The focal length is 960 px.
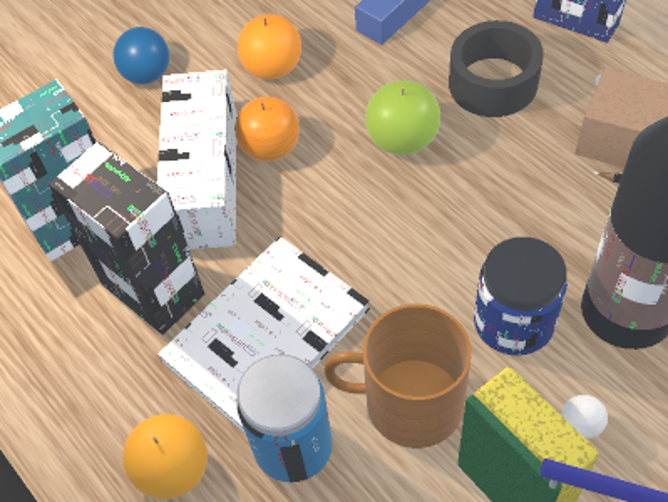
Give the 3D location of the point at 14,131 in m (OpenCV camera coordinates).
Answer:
(-0.307, -0.115, 0.905)

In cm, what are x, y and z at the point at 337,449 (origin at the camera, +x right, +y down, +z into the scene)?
(0.3, 18.6, 89.1)

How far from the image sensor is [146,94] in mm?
1145

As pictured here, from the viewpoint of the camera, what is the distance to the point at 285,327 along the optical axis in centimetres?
94.4

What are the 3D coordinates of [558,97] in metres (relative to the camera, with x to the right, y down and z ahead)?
(0.249, -0.170, 1.099)

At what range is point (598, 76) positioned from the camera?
1.11m

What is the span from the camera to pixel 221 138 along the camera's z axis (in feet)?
3.29

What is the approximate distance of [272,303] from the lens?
3.148 feet

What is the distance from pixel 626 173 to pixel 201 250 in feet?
1.48

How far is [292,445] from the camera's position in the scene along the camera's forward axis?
0.80m

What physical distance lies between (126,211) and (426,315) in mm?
279

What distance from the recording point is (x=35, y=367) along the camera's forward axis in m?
0.96

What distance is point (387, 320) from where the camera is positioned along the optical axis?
0.85 meters

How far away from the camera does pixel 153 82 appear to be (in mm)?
1154
